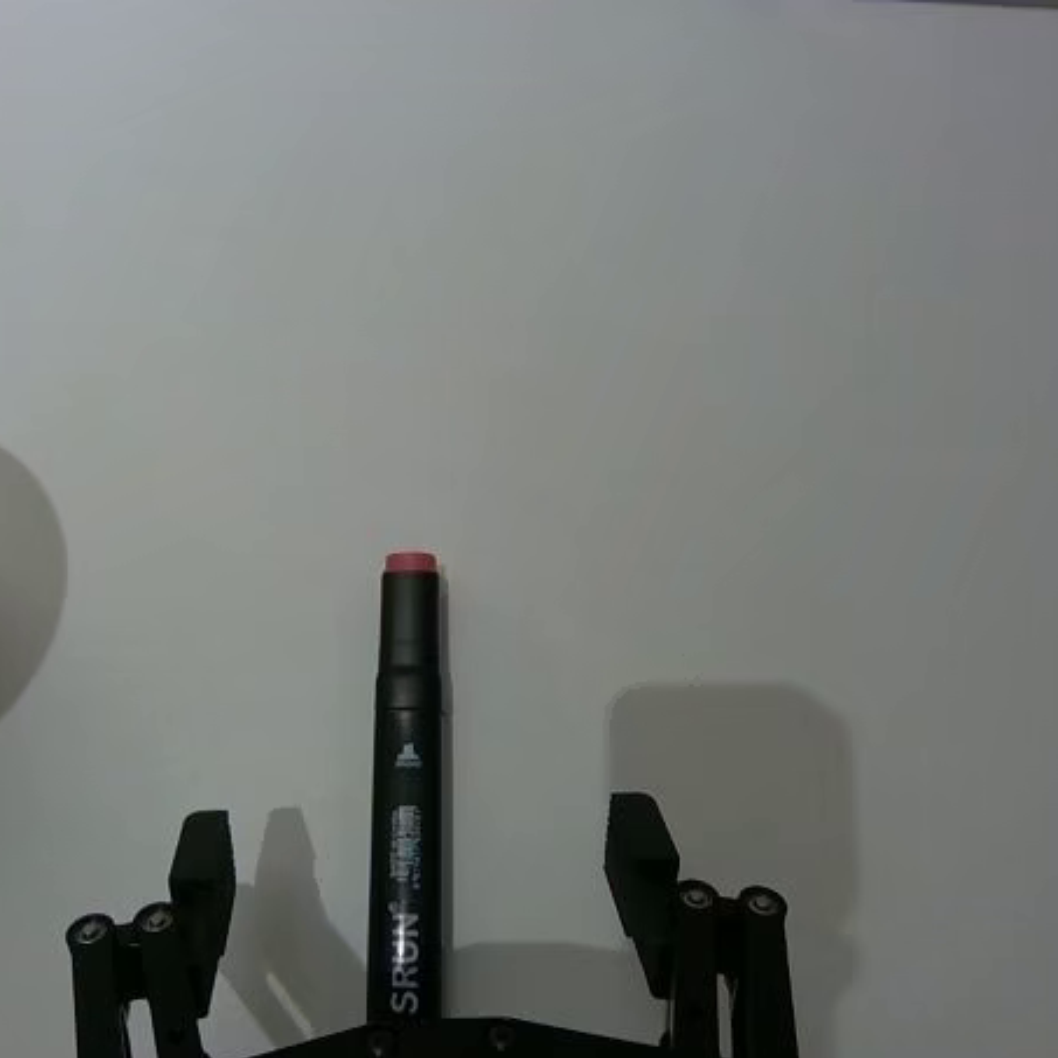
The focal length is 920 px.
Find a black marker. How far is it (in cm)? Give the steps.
Pixel: (407, 771)
Edges: (374, 787), (441, 788)
Apparent size = √((441 − 374)² + (788 − 787)²) = 67 px
Real size ≈ 1.4 cm
Depth = focal length × real size ÷ apparent size = 920 × 1.4 ÷ 67 = 19.2 cm
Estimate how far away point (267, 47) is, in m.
0.284
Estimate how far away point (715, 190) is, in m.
0.252
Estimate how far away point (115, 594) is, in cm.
23.0
